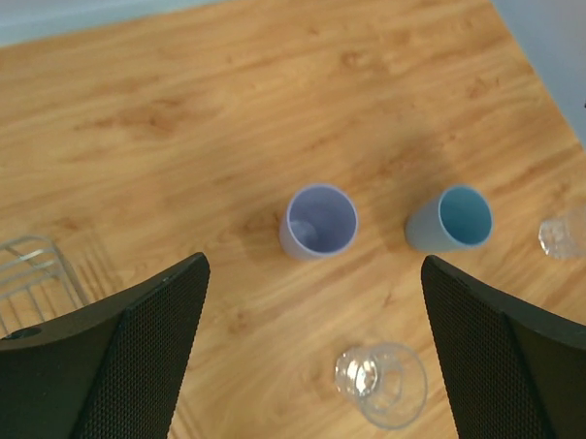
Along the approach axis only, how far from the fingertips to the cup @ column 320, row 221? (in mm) About 217 mm.
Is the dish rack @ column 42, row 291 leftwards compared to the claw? Yes.
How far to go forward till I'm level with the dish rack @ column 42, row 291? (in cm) About 11.0 cm.
